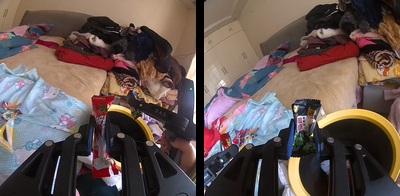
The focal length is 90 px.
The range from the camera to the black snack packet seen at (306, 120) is 11 cm.
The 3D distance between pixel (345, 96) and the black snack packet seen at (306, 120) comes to 38 cm.
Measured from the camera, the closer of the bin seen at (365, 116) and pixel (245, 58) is the bin seen at (365, 116).
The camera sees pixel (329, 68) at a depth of 55 cm.
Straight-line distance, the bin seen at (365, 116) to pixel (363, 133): 6 cm.
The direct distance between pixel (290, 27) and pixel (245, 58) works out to 196 cm.
